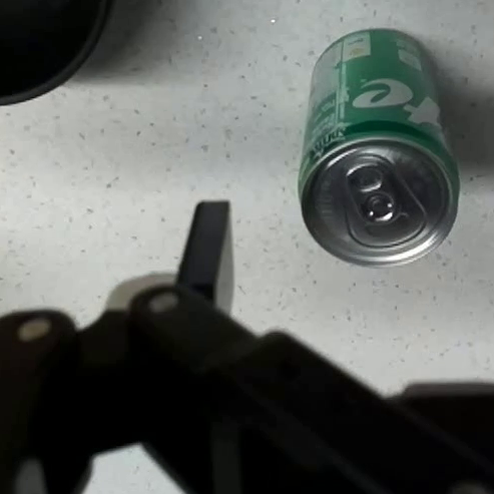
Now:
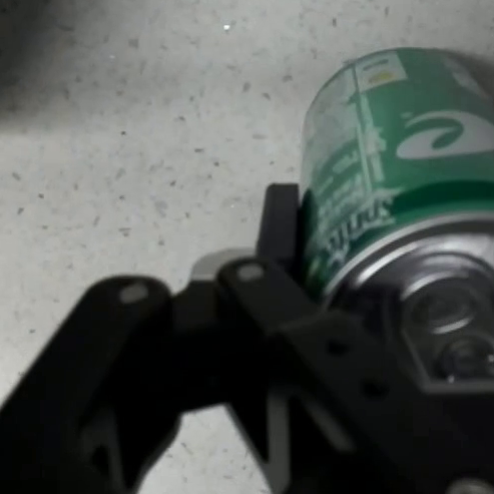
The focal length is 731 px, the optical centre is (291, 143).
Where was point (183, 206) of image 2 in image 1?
[243, 132]
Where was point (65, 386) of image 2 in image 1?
on the gripper
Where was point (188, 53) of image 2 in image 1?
[248, 37]
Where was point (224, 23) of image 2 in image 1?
[271, 18]
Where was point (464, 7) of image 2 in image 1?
[424, 11]
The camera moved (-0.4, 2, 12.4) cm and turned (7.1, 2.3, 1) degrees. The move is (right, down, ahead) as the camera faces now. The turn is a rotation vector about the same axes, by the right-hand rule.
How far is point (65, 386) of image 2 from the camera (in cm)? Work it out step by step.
In image 1: it moves with the camera, so can't triangulate
Estimated depth ≈ 9.5 cm
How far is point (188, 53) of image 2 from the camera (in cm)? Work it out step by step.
In image 1: (248, 37)
Lens distortion: small
With the camera's turn undone = (248, 37) rotated by (-7.1, -2.3, -1) degrees = (218, 129)
Disparity in y = 129 - 53 = 76 px
Pixels from centre = 129 - 143 = -14 px
Depth = (focal length * move down - pixels from centre * move ahead) / disparity = (731 * 2 - (-14) * 12.4) / 76 = (1462 - (-173.6)) / 76 = 1635.6 / 76 = 21.5 cm
